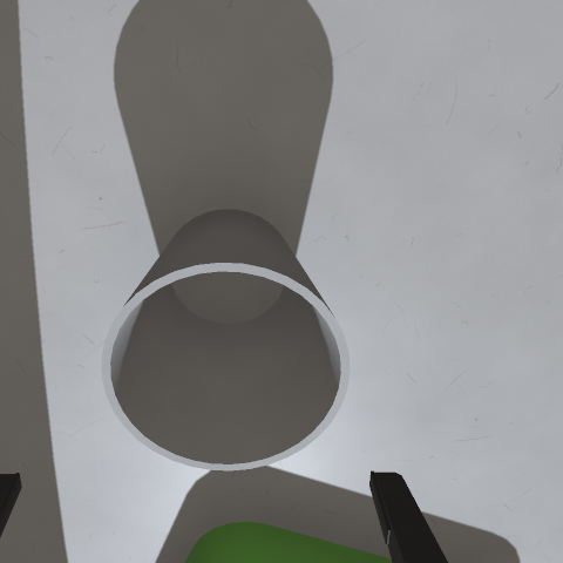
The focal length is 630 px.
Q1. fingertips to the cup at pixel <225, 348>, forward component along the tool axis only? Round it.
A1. 11 cm in the pointing direction.

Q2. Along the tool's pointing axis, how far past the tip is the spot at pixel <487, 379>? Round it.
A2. About 14 cm along the axis.

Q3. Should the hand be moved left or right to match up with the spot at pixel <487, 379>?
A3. The answer is right.

